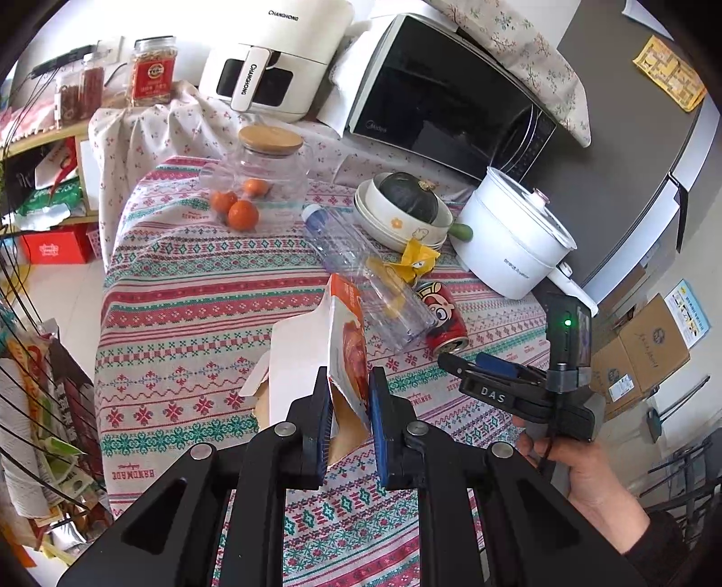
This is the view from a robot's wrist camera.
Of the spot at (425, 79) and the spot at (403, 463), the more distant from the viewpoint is the spot at (425, 79).
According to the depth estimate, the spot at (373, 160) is 47 cm from the camera.
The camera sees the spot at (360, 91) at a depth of 35 cm.
